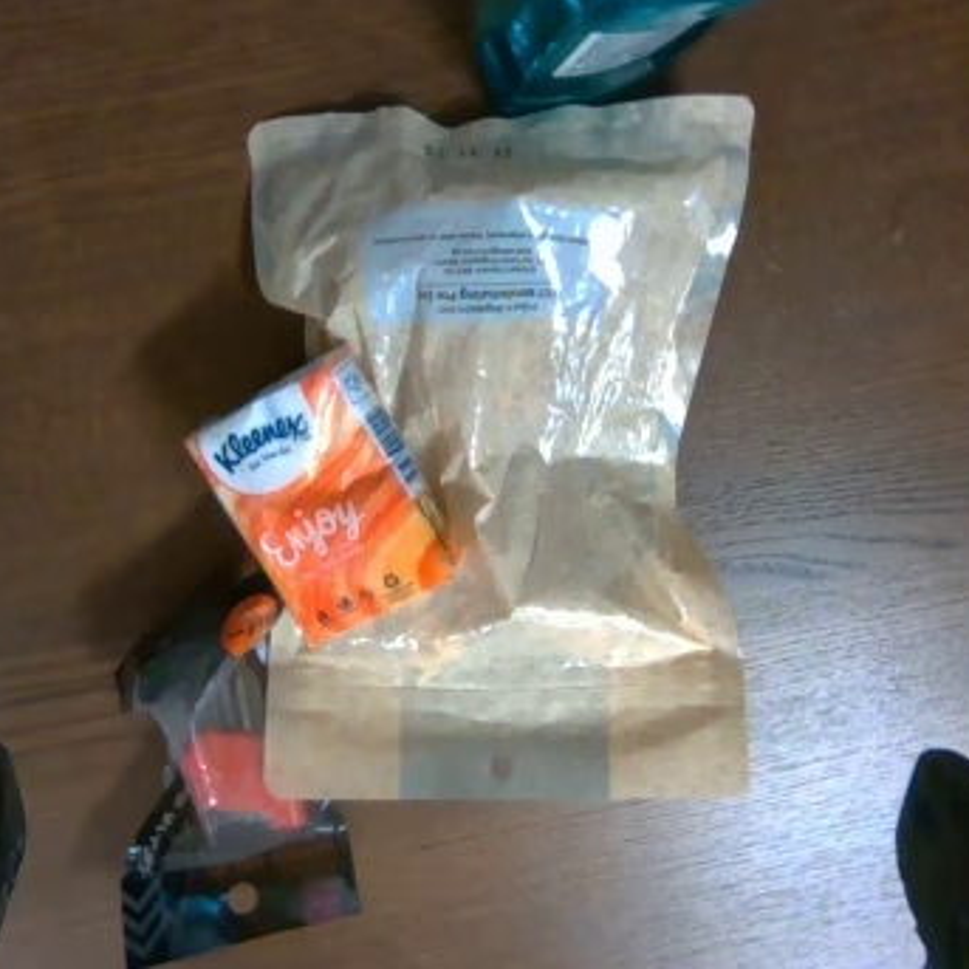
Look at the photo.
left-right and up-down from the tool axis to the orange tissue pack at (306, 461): left: 4 centimeters and down: 4 centimeters
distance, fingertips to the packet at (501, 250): 19 centimeters
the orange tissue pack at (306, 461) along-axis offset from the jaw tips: 16 centimeters
